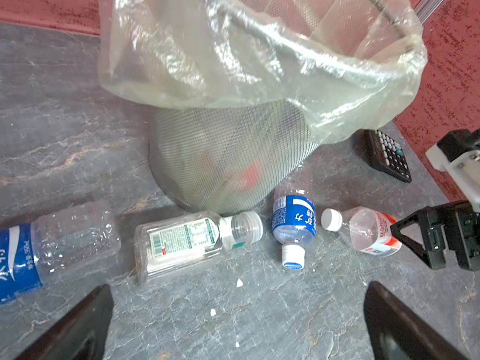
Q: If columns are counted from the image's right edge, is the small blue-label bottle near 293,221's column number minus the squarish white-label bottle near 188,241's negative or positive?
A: negative
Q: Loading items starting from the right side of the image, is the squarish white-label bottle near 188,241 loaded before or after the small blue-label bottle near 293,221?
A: after
